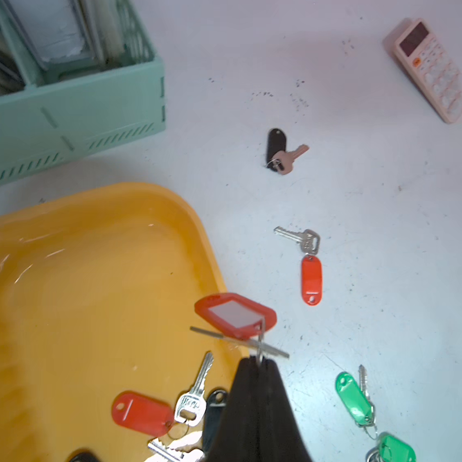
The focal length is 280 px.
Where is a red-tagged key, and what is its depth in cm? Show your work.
Position in the image: (142, 413)
Edge pixels: (112, 403), (172, 424)
Span in pixels = √((172 − 112)² + (424 − 403)²) = 64 px
Actual span ≈ 5.0 cm
Distance = focal length × actual span / span in pixels = 280 × 5.0 / 64 = 21.9 cm
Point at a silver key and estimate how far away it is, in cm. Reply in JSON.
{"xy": [191, 403], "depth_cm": 23.3}
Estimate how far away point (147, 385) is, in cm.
22.8
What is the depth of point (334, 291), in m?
0.30
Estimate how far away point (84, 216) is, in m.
0.21
